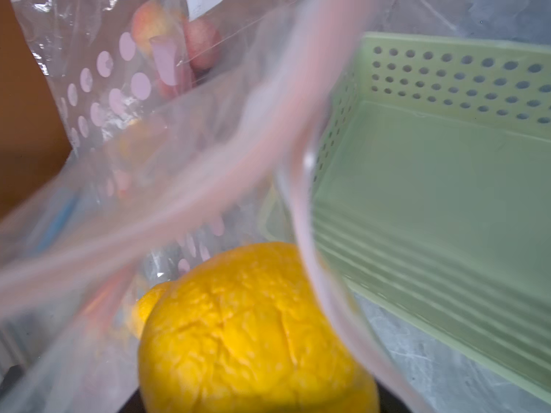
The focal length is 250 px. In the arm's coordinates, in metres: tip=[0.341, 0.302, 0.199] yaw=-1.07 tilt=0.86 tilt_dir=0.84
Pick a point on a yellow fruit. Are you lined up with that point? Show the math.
Yellow fruit: pixel (251, 389)
Spot straight below the gripper: (266, 354)
Error right in the picture ≈ 0.011 m (as if seen from straight overhead; perspective puts the point's pixel left of the landing spot)
Error up in the picture ≈ 0.000 m
Picture right, in the arm's axes = (cos(yaw), sin(yaw)) = (cos(-1.07), sin(-1.07)) = (0.480, -0.877)
Picture up, in the arm's axes = (-sin(yaw), cos(yaw)) = (0.877, 0.480)
Move = error right × picture right + error up × picture up = 0.011 × (0.480, -0.877) + 0.000 × (0.877, 0.480) = (0.005, -0.010) m
New position = tip + move = (0.341, 0.302) + (0.005, -0.010) = (0.346, 0.292) m
Distance to move = √(0.005² + (-0.010)²) = 0.011 m
Lined up (within 0.02 m)? 0.011 < 0.02, so yes
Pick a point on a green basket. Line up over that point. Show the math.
Green basket: pixel (468, 180)
Spot straight below the gripper: (266, 354)
Error right in the picture ≈ 0.145 m
Error up in the picture ≈ 0.128 m
Picture right, in the arm's axes = (cos(yaw), sin(yaw)) = (cos(-1.07), sin(-1.07)) = (0.480, -0.877)
Picture up, in the arm's axes = (-sin(yaw), cos(yaw)) = (0.877, 0.480)
Move = error right × picture right + error up × picture up = 0.145 × (0.480, -0.877) + 0.128 × (0.877, 0.480) = (0.182, -0.066) m
New position = tip + move = (0.341, 0.302) + (0.182, -0.066) = (0.523, 0.236) m
Distance to move = √(0.182² + (-0.066)²) = 0.194 m
Lined up before the move (within 0.02 m)? 0.194 ≥ 0.02, so no
